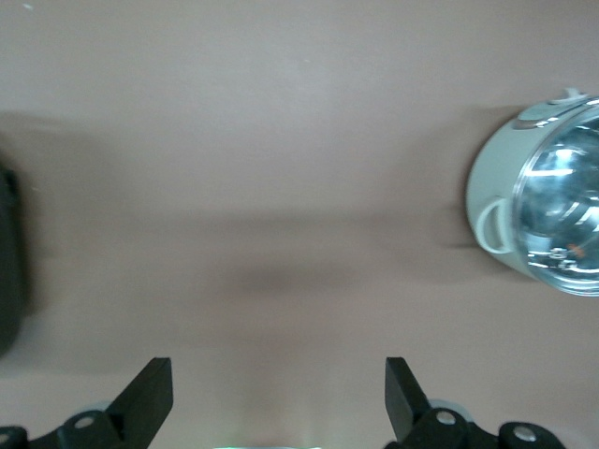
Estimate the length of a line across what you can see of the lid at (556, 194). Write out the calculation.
Real size ≈ 19.6 cm
Edge pixels: (556, 129), (556, 287)
Size in pixels = 287 − 129 = 158 px
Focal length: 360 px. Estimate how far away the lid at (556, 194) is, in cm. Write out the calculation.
Distance from the camera = focal length × real size ÷ size in pixels = 360 × 19.6 ÷ 158 = 44.7 cm
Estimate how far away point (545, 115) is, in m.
0.435
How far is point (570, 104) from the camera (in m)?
0.429
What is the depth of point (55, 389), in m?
0.611
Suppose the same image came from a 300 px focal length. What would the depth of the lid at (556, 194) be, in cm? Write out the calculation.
Distance from the camera = focal length × real size ÷ size in pixels = 300 × 19.6 ÷ 158 = 37.2 cm
